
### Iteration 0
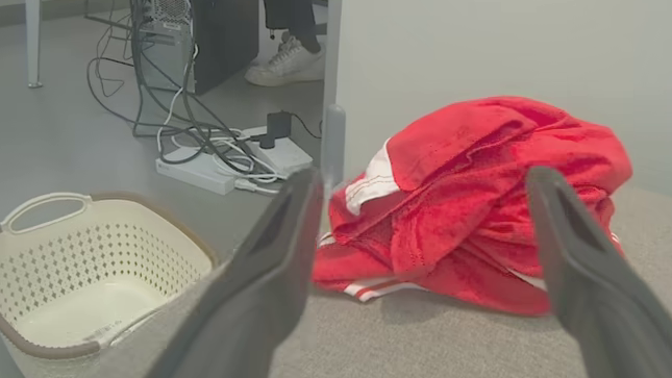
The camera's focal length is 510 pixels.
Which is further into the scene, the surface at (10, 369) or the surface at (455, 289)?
surface at (10, 369)
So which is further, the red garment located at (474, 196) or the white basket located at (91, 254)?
white basket
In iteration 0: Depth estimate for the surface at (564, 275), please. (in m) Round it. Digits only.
0.07

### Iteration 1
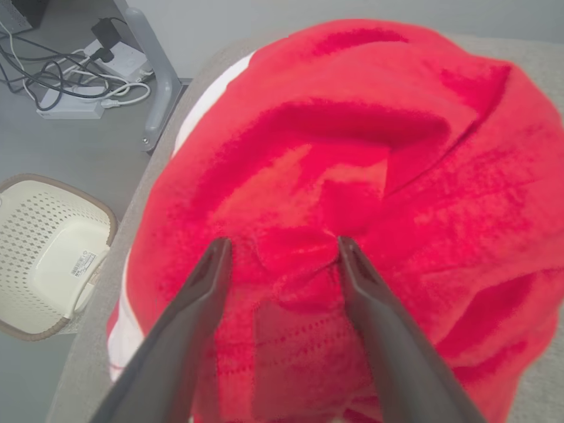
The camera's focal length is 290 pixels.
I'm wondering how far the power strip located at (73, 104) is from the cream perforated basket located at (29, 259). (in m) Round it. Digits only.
0.44

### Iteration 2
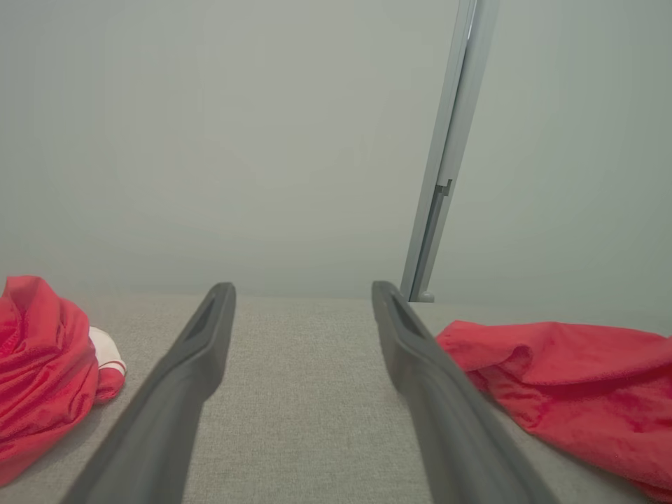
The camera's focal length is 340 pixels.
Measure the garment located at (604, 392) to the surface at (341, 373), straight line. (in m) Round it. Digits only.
0.21
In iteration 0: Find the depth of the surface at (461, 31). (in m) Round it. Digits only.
0.75
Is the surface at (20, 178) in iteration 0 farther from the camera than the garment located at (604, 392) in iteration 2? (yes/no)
Yes.
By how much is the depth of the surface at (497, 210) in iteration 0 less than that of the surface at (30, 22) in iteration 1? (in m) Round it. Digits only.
0.64
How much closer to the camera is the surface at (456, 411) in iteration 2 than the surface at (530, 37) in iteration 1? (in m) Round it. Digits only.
0.35
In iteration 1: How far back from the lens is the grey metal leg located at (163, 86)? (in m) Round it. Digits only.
0.66
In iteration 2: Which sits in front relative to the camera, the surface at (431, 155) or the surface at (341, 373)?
surface at (341, 373)
